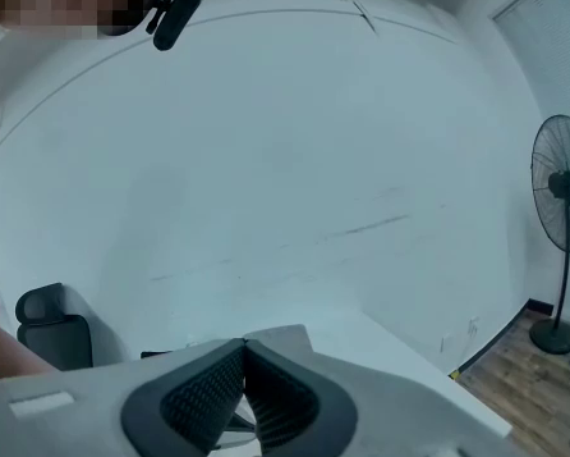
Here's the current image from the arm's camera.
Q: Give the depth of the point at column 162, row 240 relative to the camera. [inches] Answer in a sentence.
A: Measured from the camera, the point at column 162, row 240 is 23.0 inches away.
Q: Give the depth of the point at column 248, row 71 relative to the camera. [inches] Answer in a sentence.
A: Measured from the camera, the point at column 248, row 71 is 24.9 inches away.
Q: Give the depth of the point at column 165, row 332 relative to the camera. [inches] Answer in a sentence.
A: Measured from the camera, the point at column 165, row 332 is 23.0 inches away.
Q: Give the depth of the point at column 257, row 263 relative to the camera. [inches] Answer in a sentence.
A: Measured from the camera, the point at column 257, row 263 is 25.3 inches away.
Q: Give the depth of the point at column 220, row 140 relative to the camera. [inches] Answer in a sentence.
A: Measured from the camera, the point at column 220, row 140 is 24.3 inches away.
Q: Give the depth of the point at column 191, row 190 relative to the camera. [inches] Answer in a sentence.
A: Measured from the camera, the point at column 191, row 190 is 23.7 inches away.
